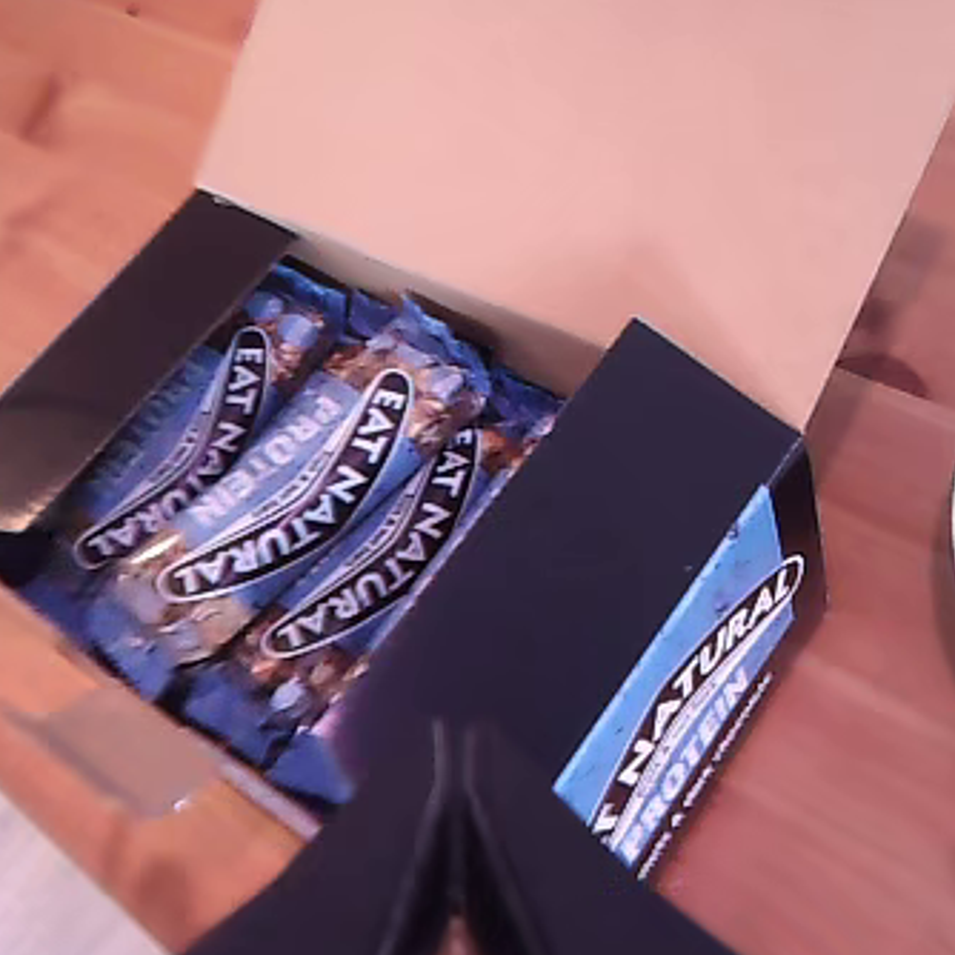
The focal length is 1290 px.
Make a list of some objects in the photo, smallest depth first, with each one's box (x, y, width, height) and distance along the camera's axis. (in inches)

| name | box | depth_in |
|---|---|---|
| blue snack bar | [86, 300, 403, 398] | 14.6 |
| blue snack bar | [23, 266, 323, 372] | 15.8 |

